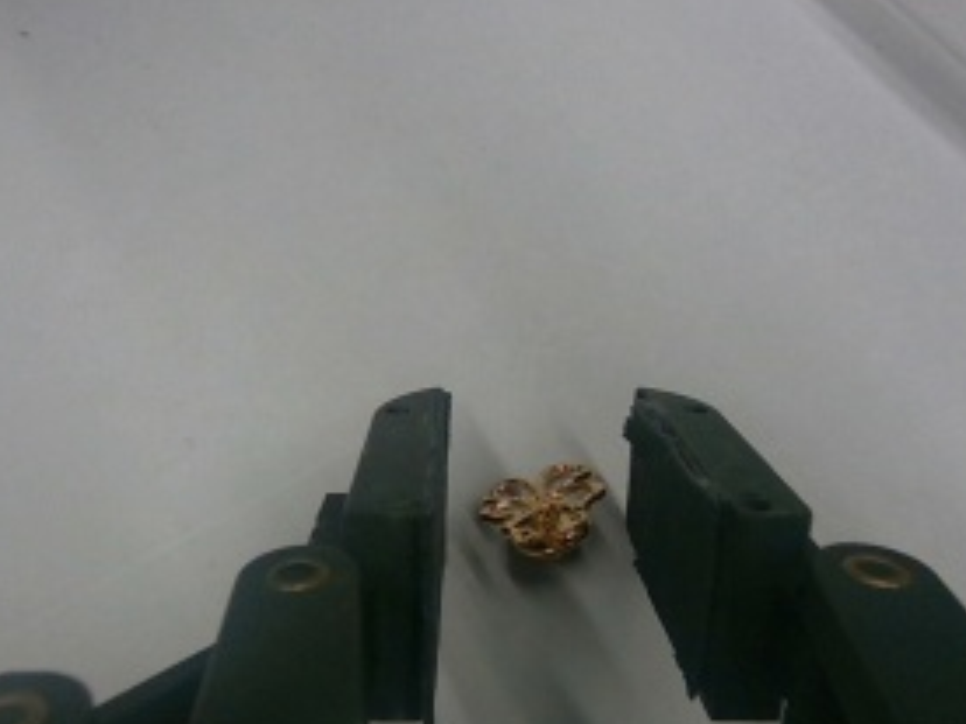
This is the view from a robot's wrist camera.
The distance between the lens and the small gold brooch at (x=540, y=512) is 0.112 m.
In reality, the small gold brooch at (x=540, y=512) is 0.016 m wide.
